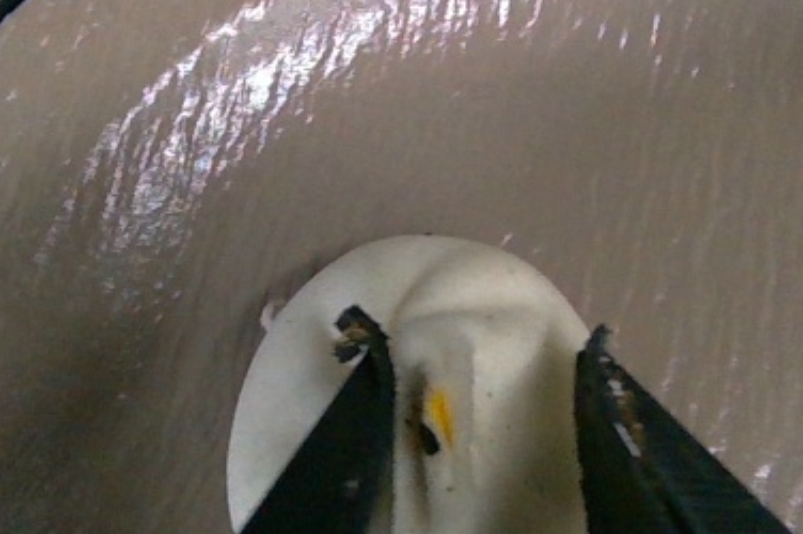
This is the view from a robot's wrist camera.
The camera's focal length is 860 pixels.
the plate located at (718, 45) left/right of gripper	Right
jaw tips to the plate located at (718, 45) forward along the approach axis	6.3 centimeters
